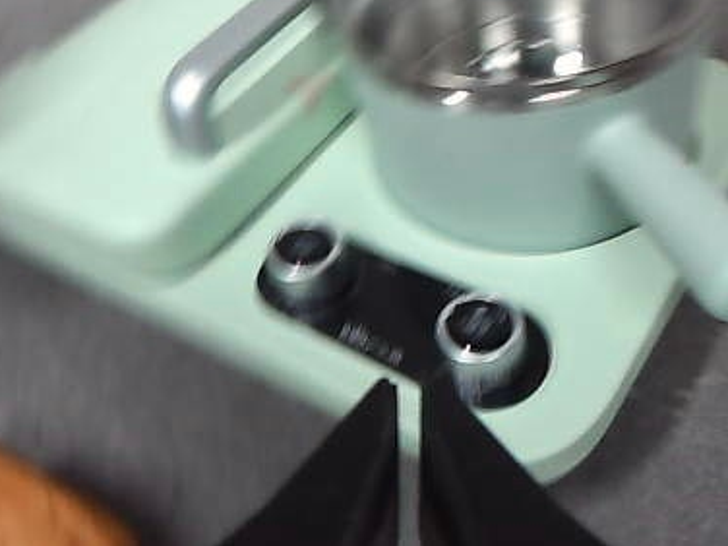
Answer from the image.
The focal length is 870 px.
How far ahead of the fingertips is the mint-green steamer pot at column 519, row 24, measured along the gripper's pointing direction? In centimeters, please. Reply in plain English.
Looking down the gripper's axis, the fingertips are behind the mint-green steamer pot at column 519, row 24 by 25.7 centimeters.

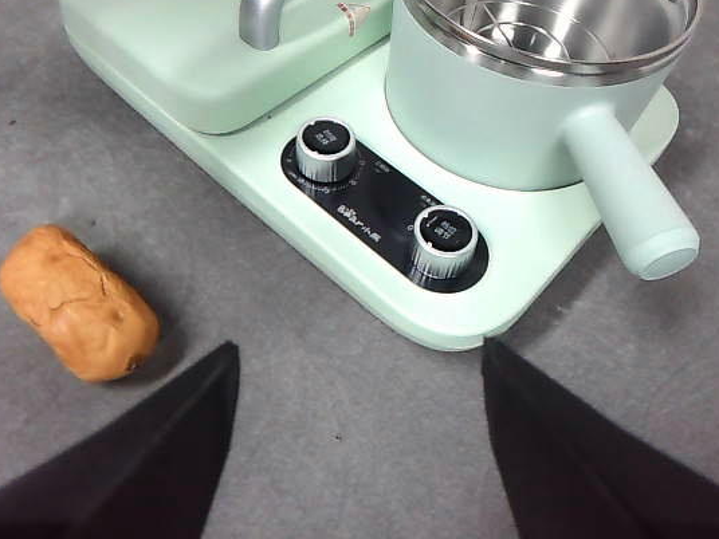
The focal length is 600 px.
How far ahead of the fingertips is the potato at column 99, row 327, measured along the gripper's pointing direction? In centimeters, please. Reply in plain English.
Looking down the gripper's axis, the fingertips are behind the potato at column 99, row 327 by 14.9 centimeters.

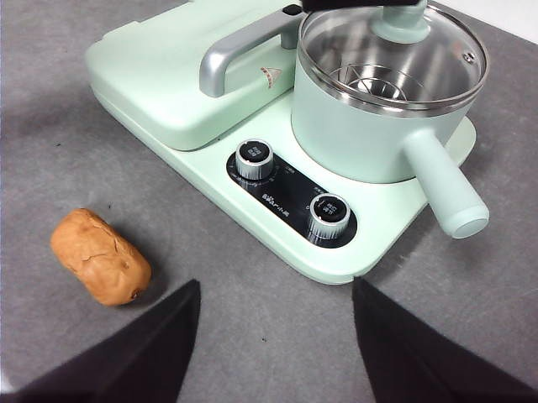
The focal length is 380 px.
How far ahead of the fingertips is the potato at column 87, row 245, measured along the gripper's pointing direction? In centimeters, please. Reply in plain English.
Looking down the gripper's axis, the fingertips are behind the potato at column 87, row 245 by 16.2 centimeters.

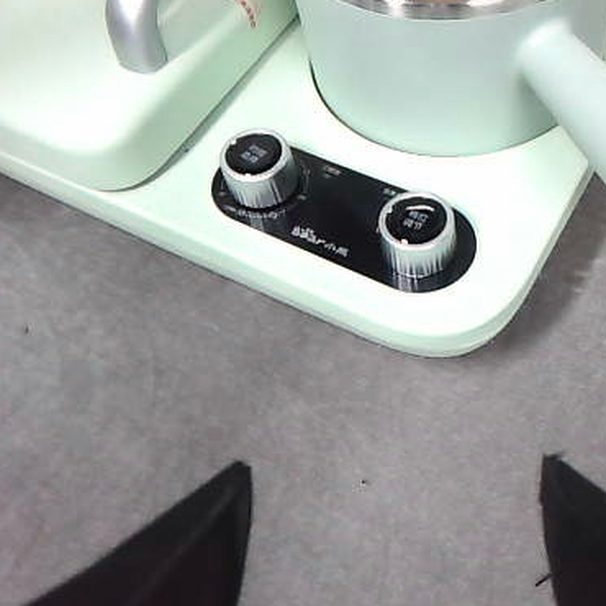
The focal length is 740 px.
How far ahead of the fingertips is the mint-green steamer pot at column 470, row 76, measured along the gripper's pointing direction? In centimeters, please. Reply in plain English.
Looking down the gripper's axis, the fingertips are behind the mint-green steamer pot at column 470, row 76 by 22.4 centimeters.

